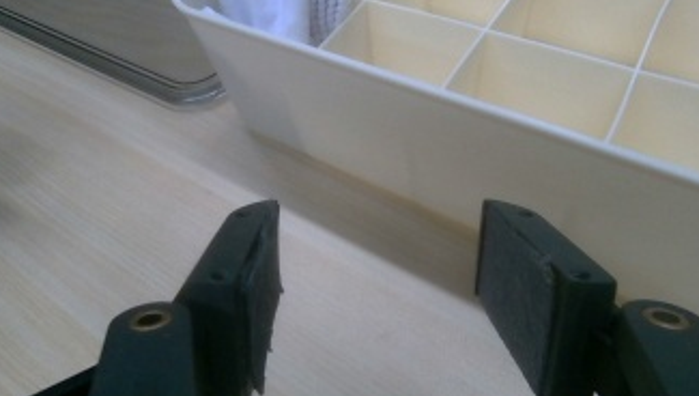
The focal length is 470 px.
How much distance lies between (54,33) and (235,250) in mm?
325

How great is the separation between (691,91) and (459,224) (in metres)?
0.093

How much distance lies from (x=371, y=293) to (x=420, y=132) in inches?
2.72

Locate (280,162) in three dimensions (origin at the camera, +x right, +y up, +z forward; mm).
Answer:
(-34, 17, 230)

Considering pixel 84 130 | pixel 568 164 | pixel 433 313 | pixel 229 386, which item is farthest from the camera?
pixel 84 130

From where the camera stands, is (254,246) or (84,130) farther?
(84,130)

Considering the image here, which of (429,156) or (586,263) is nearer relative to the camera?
(586,263)

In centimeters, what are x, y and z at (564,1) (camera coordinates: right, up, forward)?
(10.4, 9.5, 22.8)

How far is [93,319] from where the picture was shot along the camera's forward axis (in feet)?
0.644

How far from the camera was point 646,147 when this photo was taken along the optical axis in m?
0.185

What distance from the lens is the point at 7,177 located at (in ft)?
0.813

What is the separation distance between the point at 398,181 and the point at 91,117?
0.187 m

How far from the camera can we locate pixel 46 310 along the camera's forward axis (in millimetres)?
201

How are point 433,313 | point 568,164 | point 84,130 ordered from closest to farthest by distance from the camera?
point 568,164 → point 433,313 → point 84,130

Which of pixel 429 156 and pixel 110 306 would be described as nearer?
pixel 429 156

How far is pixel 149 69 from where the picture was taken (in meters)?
0.282

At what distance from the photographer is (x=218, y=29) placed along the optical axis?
17.7 centimetres

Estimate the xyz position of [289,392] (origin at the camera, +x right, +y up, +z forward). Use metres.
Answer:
(-0.022, -0.072, 0.171)

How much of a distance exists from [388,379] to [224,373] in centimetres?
11.1

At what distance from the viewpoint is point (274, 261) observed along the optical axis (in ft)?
0.295

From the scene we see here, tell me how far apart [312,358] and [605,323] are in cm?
12.5

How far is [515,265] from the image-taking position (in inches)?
3.35

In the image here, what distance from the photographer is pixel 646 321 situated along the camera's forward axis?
66 mm
